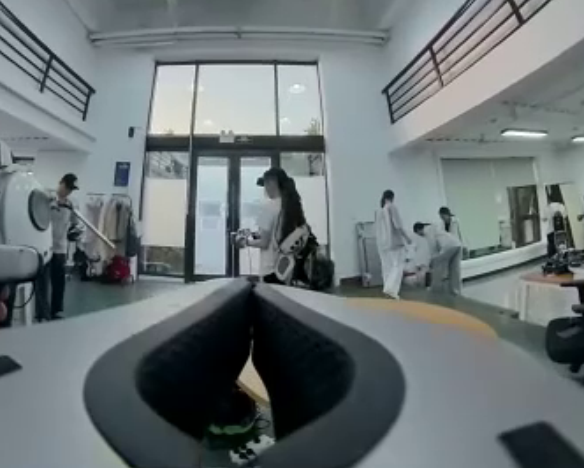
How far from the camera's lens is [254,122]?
14.196ft

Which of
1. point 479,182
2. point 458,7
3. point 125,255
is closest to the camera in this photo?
point 458,7

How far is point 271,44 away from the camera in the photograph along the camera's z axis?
3.951 m

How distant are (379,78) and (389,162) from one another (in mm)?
1640

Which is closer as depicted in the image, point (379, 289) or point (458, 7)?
point (458, 7)

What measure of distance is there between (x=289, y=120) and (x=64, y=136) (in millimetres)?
3865

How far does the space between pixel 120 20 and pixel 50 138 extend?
2760mm

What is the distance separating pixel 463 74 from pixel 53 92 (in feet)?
18.416

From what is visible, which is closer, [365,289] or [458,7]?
[458,7]

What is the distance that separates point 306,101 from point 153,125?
289.0 centimetres

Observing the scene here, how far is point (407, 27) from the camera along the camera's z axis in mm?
3304

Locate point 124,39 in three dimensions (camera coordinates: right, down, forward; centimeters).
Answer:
(-303.2, -335.1, 330.2)

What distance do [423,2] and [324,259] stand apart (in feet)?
13.906

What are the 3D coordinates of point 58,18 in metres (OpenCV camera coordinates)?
(-3.586, -3.061, 2.202)

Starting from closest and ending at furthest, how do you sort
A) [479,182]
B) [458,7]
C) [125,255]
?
[458,7]
[125,255]
[479,182]

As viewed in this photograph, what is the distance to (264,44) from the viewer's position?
392.7 cm

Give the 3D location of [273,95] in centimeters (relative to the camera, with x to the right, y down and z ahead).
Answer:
(-29.9, -248.6, 435.7)

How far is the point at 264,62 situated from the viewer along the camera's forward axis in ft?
14.019

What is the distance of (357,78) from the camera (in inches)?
169.05

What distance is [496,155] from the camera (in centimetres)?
488.7

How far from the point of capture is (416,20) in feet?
10.006

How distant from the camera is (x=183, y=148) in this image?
4.160 meters
